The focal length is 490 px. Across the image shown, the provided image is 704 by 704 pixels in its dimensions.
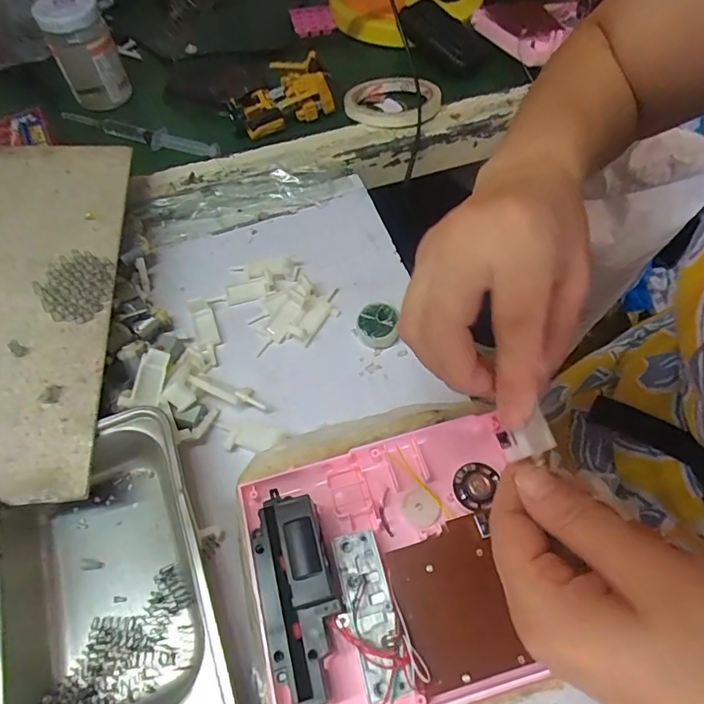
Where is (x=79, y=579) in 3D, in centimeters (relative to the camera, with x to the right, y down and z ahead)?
(-16.4, 13.7, 29.8)

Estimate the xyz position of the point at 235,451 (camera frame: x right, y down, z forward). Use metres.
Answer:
(-0.080, 0.068, 0.337)

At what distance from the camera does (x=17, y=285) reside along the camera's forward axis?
0.341 metres

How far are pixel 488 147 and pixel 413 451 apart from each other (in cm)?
36.9

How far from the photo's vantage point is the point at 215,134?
0.545 metres

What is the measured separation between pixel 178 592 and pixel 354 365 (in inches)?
7.37

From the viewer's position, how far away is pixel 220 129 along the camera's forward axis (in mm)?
538

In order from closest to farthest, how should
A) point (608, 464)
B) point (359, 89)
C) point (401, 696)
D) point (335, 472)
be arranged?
point (401, 696) < point (335, 472) < point (608, 464) < point (359, 89)

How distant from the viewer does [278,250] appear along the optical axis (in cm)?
43.5

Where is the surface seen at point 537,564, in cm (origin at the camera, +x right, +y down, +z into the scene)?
(7.0, 8.0, 18.6)

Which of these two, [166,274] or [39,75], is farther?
[39,75]

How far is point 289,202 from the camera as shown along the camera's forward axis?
0.463 m

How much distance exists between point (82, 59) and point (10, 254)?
27.9 cm

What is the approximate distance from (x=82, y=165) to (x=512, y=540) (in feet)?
1.386

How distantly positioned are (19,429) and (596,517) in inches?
12.37

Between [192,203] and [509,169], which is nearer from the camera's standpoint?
[509,169]

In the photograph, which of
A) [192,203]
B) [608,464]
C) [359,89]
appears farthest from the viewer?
[359,89]

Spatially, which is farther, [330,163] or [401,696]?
[330,163]

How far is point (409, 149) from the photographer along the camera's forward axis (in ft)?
1.620

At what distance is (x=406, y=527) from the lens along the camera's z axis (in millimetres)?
284

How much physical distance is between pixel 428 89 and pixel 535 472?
1.480 feet

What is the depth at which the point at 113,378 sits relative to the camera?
35.0 cm

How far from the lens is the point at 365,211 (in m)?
0.454
